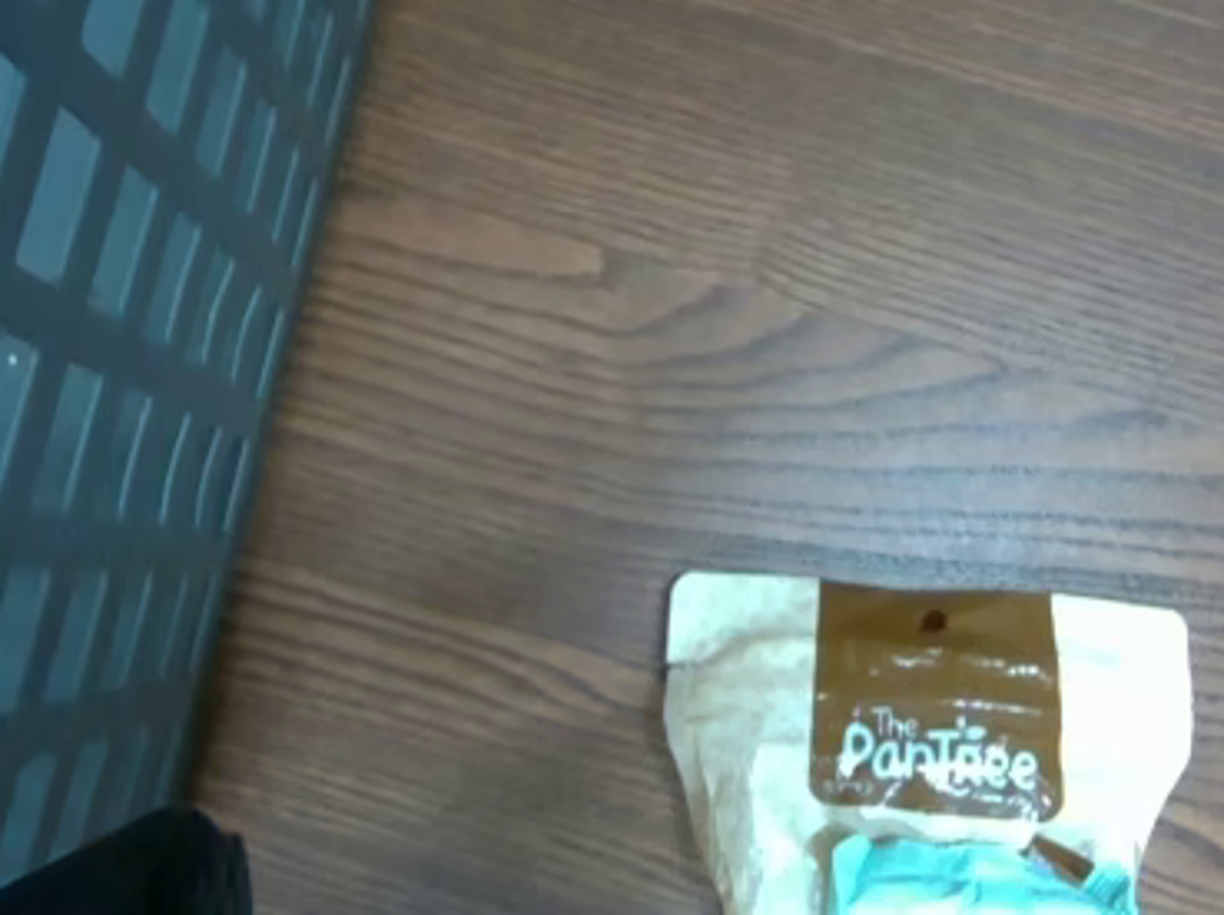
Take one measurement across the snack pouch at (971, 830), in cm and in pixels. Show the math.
Real span ~ 12.9 cm
Endpoints: (694, 830), (1149, 830)
Span in the image = 1149 - 694 = 455 px
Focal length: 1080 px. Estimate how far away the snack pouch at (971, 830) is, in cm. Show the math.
Distance = focal length * real span / span in the image = 1080 * 12.9 / 455 = 30.6 cm
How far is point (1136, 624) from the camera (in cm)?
32.2
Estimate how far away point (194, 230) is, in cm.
22.1
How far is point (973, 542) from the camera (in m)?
0.340
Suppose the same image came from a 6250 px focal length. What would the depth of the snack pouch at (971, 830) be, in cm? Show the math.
Distance = focal length * real span / span in the image = 6250 * 12.9 / 455 = 177.2 cm
